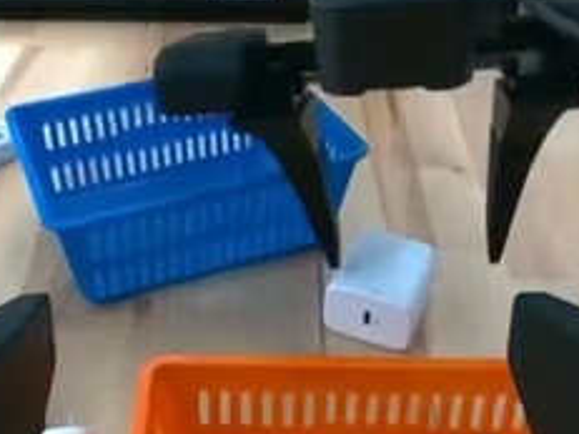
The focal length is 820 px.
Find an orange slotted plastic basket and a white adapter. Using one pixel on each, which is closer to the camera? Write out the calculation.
Orange slotted plastic basket: at (264, 432), depth ~ 27.0 cm
White adapter: at (374, 299), depth ~ 33.9 cm
Compare the depths: 27.0 < 33.9
Closer: orange slotted plastic basket
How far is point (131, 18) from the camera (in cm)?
65.2
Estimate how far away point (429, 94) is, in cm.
53.7
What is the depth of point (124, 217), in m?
0.342
